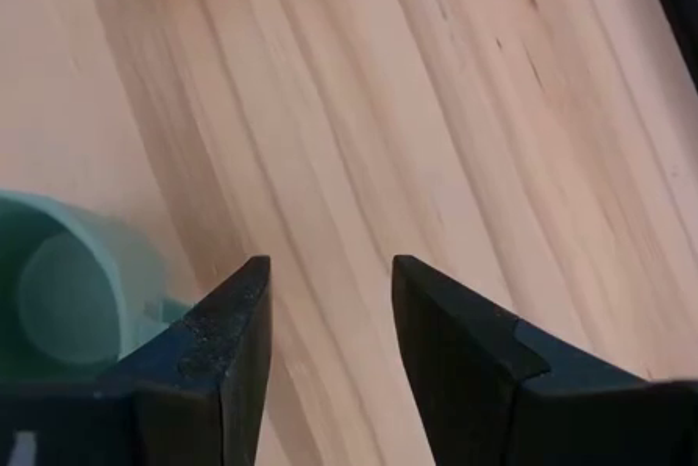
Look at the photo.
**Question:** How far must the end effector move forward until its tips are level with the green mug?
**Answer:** approx. 9.4 cm

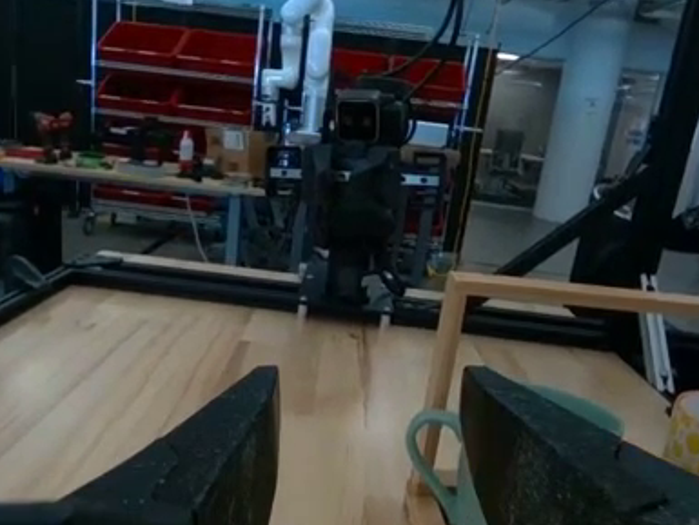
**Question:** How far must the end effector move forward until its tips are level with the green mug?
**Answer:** approx. 19.8 cm

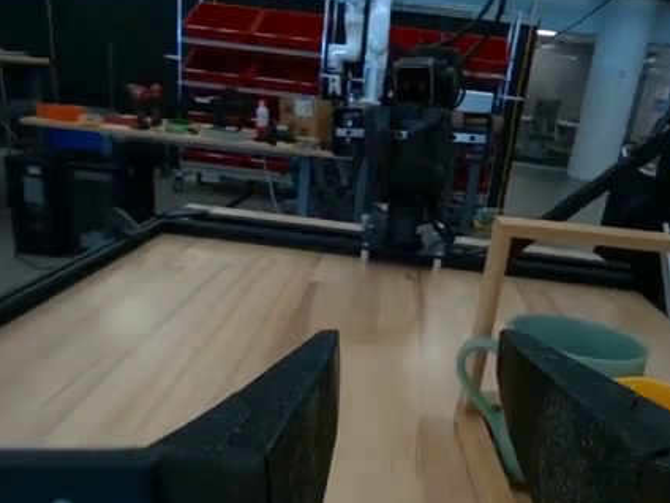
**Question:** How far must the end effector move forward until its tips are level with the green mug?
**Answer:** approx. 23.0 cm

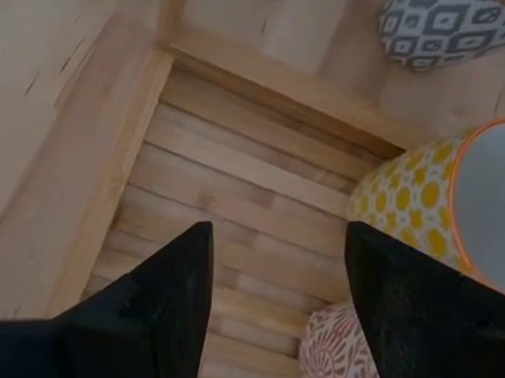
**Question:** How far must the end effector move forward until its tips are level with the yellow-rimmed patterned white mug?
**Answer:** approx. 10.9 cm

